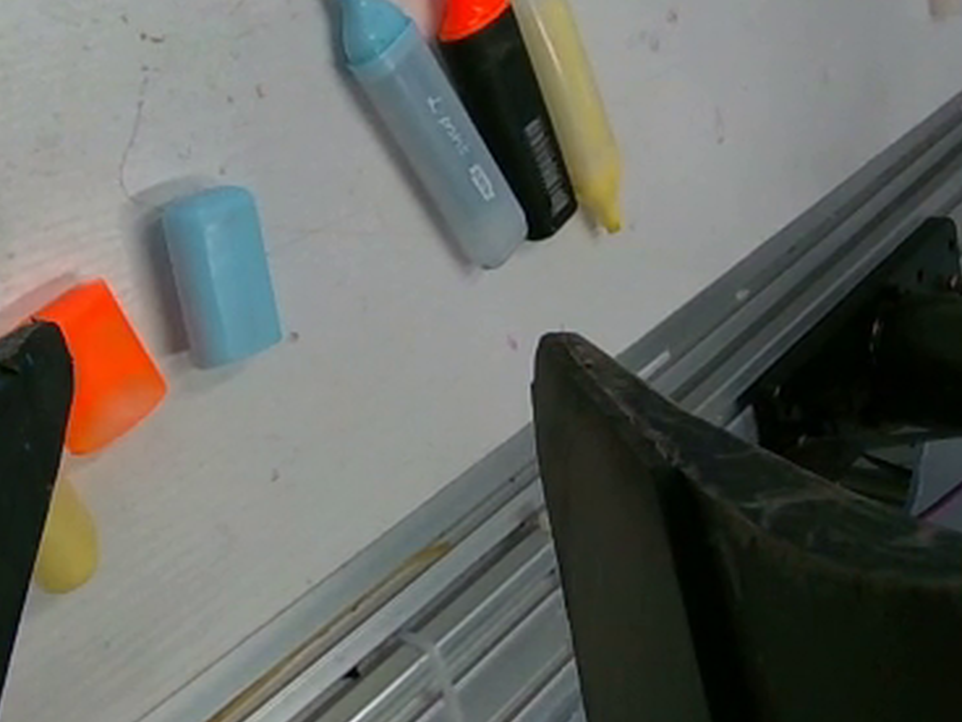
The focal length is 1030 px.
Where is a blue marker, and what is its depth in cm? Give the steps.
Position in the image: (409, 90)
Endpoints: (389, 132), (454, 92)
Size in pixels = √((454 - 389)² + (132 - 92)²) = 76 px
True size ≈ 2.2 cm
Depth = focal length × true size / size in pixels = 1030 × 2.2 / 76 = 29.8 cm
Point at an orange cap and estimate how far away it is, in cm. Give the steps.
Position in the image: (118, 378)
Endpoints: (50, 305), (126, 430)
Size in pixels = √((126 - 50)² + (430 - 305)²) = 146 px
True size ≈ 3.3 cm
Depth = focal length × true size / size in pixels = 1030 × 3.3 / 146 = 23.3 cm
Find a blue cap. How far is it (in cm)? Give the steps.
Position in the image: (215, 247)
Endpoints: (205, 193), (238, 360)
Size in pixels = √((238 - 205)² + (360 - 193)²) = 170 px
True size ≈ 4.1 cm
Depth = focal length × true size / size in pixels = 1030 × 4.1 / 170 = 24.8 cm
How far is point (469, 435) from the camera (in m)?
0.322
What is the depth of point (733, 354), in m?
0.430
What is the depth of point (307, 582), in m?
0.285
